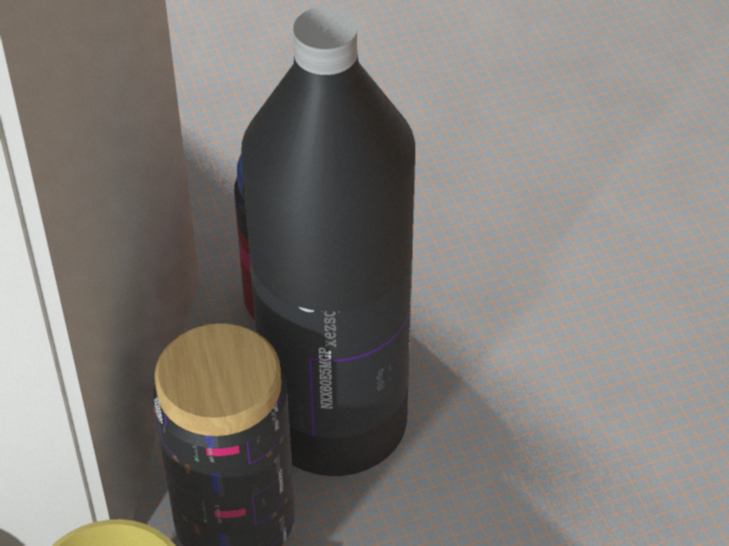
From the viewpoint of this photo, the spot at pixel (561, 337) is 103.6 cm away.
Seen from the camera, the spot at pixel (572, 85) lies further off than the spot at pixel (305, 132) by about 40.9 cm.
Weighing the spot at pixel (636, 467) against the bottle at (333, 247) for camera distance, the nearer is the bottle at (333, 247).
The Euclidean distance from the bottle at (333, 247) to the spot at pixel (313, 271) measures 2.2 cm.
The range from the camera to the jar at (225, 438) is 83.1 cm.
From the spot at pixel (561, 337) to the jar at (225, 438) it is 28.8 cm.
